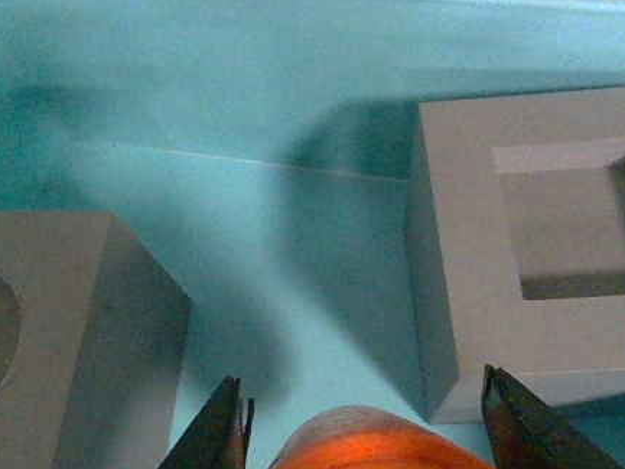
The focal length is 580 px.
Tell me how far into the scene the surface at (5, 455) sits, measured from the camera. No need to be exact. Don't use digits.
Fourteen centimetres.

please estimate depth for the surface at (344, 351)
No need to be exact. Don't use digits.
Twenty-four centimetres.

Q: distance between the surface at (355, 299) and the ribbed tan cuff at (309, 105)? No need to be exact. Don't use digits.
No ribbed tan cuff in this image.

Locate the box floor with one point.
(306, 253)

